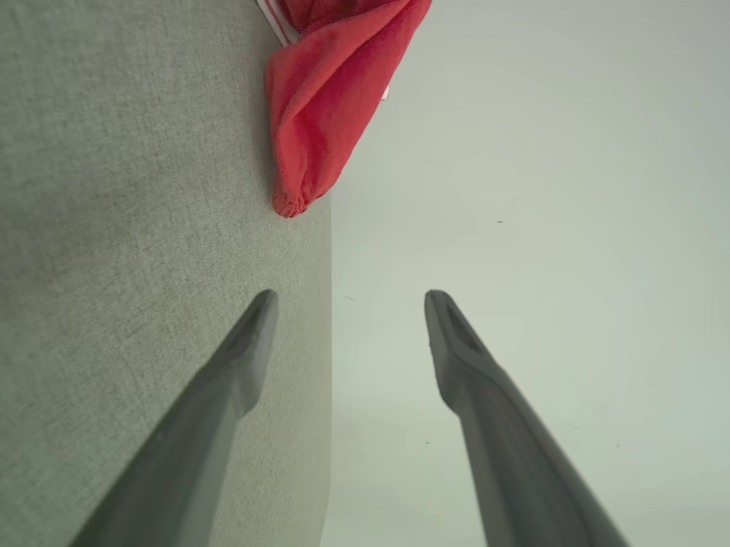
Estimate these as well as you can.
Does the surface at x=665, y=437 lie farther from the camera than the surface at x=362, y=209?
Answer: Yep
I need to know: is the surface at x=179, y=148 over 20 cm from the camera?
Answer: Nope
The surface at x=515, y=45 is how far from the camera in centimetres?
Answer: 46.1 cm
quick q: the surface at x=292, y=268 farther from cam than the surface at x=409, y=392?
Answer: Nope
The surface at x=400, y=407 — depth in centimetres?
Answer: 81.4 cm
Any idea how far the surface at x=515, y=45 is from the surface at x=179, y=148 in centimetres?
Answer: 48.4 cm
So how far is the surface at x=292, y=268 from the surface at x=665, y=437 in centimetres?
Answer: 91.4 cm
